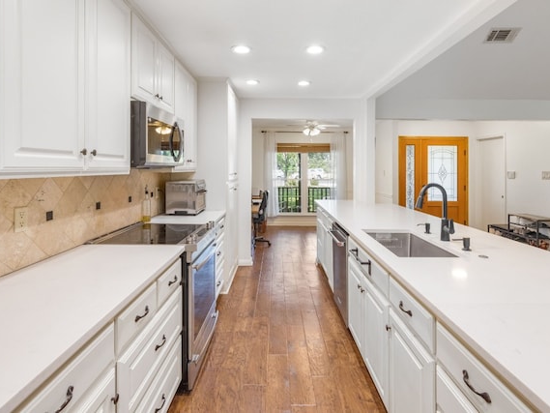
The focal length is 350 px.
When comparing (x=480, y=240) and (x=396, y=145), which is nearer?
(x=480, y=240)

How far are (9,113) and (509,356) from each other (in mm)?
1594

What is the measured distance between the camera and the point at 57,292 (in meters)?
1.30

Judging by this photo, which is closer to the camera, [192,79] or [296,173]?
[192,79]

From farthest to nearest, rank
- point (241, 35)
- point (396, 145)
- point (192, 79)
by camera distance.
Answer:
point (396, 145) > point (192, 79) > point (241, 35)

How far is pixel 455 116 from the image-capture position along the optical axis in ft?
17.0

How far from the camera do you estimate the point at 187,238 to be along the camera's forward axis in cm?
223

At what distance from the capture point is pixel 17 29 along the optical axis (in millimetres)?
1178

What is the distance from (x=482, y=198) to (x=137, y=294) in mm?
8054

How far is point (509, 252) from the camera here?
1854 millimetres

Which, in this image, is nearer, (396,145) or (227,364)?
(227,364)

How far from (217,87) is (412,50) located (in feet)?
6.62

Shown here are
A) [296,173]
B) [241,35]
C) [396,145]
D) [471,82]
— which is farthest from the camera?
[296,173]

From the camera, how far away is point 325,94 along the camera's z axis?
4.60 metres

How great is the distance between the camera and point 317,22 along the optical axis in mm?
2439

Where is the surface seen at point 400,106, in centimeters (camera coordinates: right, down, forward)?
(187, -148, 515)

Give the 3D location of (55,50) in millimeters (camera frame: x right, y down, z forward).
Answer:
(-850, -604, 1377)

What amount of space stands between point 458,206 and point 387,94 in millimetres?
3922

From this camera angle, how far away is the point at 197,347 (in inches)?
88.0

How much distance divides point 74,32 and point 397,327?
1913 millimetres

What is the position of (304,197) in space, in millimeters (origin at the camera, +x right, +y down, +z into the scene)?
(762, -221, 8836)

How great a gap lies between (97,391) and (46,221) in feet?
3.35

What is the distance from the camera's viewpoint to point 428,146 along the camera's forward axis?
759 cm
